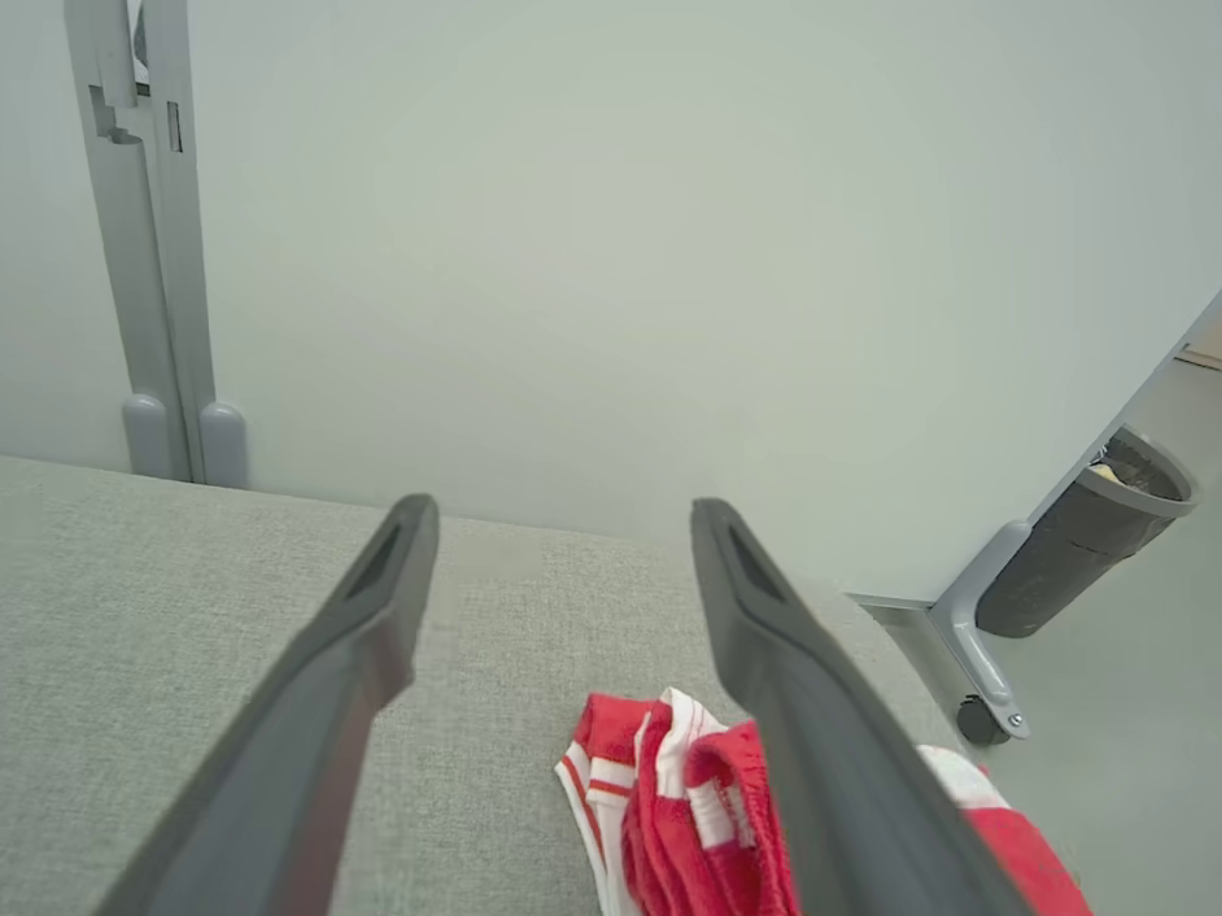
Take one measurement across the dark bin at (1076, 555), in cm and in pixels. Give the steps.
Actual size: about 37.5 cm
Edges: (1004, 635), (1168, 455)
Size in the image = sqrt((1168 - 1004)^2 + (635 - 455)^2) = 244 px
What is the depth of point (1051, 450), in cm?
73.5
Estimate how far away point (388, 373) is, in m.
0.615
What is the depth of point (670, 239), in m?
0.560
